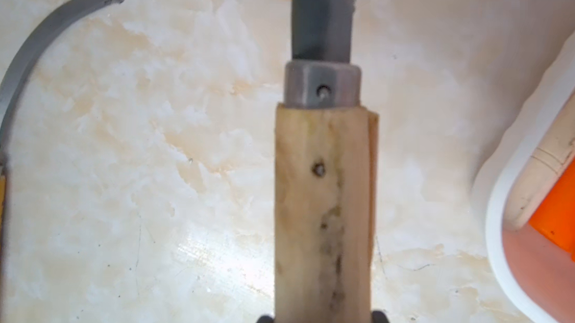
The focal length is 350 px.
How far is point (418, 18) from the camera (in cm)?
25.1
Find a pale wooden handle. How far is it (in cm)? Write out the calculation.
Position in the image: (323, 189)
Opposite edges: (275, 282), (370, 284)
Apparent size = sqrt((370 - 275)^2 + (284 - 282)^2) = 95 px
Actual size ≈ 1.9 cm
Distance from the camera = focal length * actual size / apparent size = 350 * 1.9 / 95 = 7.0 cm
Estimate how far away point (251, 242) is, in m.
0.262
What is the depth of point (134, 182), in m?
0.269
